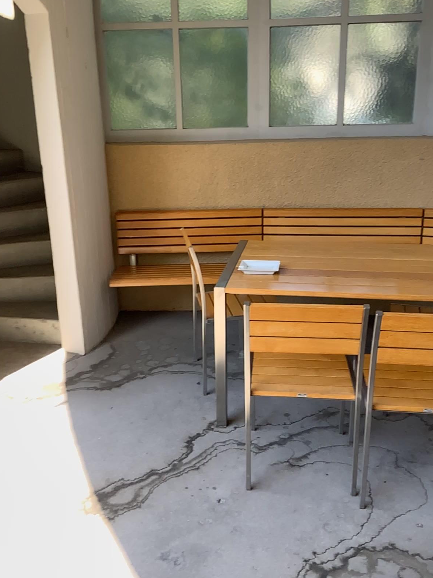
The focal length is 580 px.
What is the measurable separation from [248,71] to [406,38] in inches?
42.2

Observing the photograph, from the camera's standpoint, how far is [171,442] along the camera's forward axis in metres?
2.80

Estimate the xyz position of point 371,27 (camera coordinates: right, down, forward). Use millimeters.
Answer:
(1037, -1745, 3893)

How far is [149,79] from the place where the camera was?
4105 mm

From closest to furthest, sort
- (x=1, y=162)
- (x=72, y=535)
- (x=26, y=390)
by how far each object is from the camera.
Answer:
(x=72, y=535) < (x=26, y=390) < (x=1, y=162)

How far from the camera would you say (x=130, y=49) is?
403 centimetres

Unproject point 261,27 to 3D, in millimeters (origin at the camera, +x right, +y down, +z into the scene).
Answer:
(309, -1780, 3964)

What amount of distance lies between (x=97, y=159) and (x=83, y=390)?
1483 mm

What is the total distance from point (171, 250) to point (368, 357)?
2323mm

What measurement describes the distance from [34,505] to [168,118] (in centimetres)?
281

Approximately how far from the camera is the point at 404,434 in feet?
9.15

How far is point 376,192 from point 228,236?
1.07m

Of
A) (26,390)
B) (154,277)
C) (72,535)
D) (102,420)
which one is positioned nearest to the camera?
(72,535)

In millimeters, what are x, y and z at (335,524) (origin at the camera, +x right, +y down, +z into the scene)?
(455, 897, 2246)

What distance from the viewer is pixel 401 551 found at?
2.11 meters

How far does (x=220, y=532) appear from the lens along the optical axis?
222cm

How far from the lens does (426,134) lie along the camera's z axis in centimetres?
395

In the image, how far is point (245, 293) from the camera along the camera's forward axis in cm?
231

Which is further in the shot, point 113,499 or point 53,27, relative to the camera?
point 53,27

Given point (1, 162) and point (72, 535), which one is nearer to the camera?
point (72, 535)

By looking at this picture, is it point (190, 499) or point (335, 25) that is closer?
point (190, 499)

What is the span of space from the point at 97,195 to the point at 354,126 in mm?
1852

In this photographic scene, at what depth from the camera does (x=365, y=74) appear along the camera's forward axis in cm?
399
